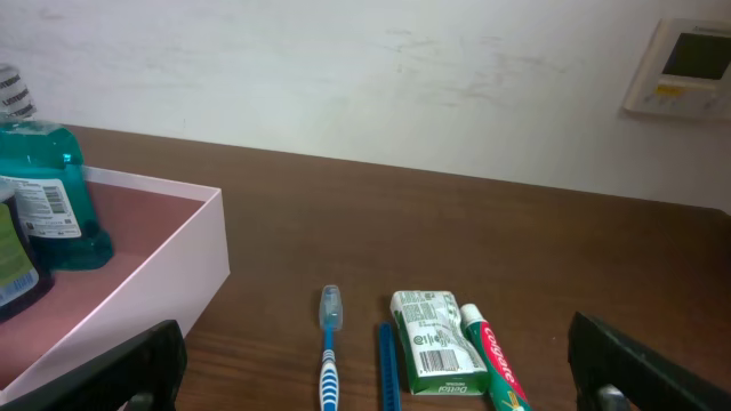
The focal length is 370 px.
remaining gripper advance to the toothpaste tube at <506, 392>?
About 106mm
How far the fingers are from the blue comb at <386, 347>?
About 210mm
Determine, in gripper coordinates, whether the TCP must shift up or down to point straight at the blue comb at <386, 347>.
Down
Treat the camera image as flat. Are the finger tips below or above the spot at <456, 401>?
Above
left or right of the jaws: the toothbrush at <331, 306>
Left
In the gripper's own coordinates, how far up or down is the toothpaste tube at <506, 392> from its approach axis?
Down 152mm
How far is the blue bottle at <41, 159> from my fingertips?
About 310mm
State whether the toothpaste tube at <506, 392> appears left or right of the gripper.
Right
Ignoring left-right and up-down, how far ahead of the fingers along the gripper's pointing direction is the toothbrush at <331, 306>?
About 170mm
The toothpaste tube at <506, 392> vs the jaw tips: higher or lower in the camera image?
Lower
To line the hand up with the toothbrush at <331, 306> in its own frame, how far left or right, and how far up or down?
Left 26mm / down 132mm
